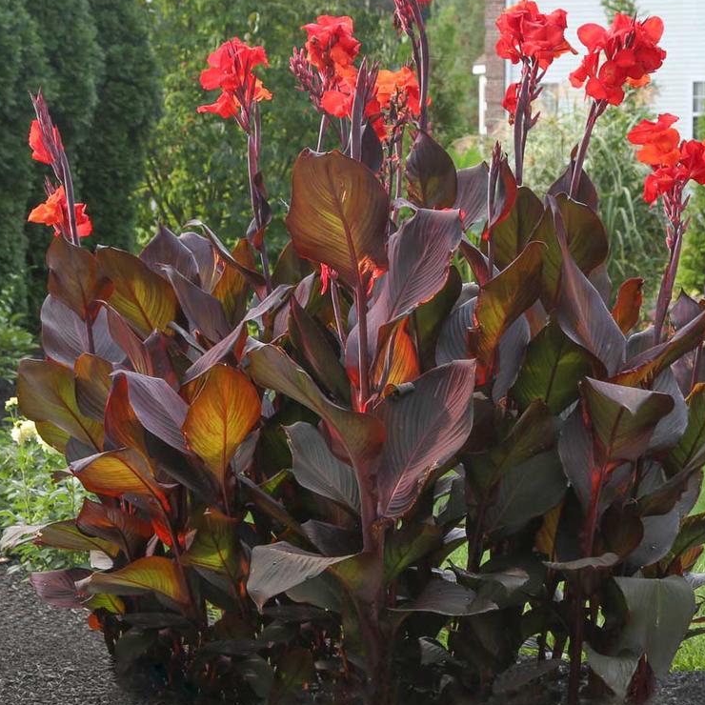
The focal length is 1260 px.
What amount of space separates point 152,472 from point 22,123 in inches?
238

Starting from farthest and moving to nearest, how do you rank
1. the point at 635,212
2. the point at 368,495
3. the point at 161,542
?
the point at 635,212
the point at 161,542
the point at 368,495

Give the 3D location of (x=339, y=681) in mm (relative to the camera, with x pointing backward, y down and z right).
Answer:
(-2956, 775, -30)

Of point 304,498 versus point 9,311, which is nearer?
point 304,498

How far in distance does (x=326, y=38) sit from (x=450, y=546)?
1.21 meters

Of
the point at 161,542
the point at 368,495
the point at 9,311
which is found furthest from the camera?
the point at 9,311

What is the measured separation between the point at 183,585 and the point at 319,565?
53 cm

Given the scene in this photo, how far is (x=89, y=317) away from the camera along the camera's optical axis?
311 centimetres

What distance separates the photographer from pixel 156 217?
11400mm

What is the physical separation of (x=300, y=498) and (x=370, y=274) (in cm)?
63

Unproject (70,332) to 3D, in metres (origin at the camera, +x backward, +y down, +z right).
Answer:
(-3.21, -0.05, -0.71)

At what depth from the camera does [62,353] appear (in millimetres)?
3178

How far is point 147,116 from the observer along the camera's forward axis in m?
9.64

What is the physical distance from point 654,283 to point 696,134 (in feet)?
25.1

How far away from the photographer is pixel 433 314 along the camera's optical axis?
2881mm

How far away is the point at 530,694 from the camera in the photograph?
2.98 m

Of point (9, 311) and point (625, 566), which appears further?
point (9, 311)

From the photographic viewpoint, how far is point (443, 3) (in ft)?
123

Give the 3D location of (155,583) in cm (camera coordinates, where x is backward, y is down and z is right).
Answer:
(-291, 53, -45)

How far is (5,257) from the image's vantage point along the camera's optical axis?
8282 mm

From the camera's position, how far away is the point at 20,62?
819 centimetres

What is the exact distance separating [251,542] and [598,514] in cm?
82
